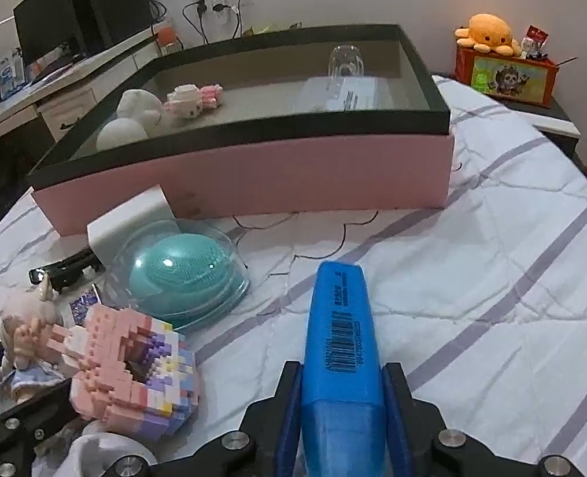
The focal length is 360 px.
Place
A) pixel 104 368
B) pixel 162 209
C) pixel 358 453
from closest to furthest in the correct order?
pixel 358 453 < pixel 104 368 < pixel 162 209

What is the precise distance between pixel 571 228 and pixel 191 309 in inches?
8.03

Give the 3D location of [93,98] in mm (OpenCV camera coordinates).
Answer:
(-640, -458, 944)

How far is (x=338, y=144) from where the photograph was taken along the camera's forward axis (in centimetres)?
16.9

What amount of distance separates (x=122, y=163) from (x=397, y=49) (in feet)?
0.920

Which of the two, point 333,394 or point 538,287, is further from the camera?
point 538,287

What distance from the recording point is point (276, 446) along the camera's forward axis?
7.2 centimetres

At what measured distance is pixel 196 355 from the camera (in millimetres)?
146

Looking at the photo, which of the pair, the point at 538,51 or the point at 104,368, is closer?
the point at 104,368

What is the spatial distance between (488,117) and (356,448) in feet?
0.892

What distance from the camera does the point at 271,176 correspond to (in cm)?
18.6

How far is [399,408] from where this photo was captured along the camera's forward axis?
85 mm

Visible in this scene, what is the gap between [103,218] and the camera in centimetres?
17.9

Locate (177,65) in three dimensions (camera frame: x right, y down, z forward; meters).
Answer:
(-0.138, -0.202, 0.363)

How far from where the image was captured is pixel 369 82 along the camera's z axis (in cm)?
23.8

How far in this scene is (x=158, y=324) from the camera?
0.137 meters

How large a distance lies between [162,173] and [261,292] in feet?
0.300
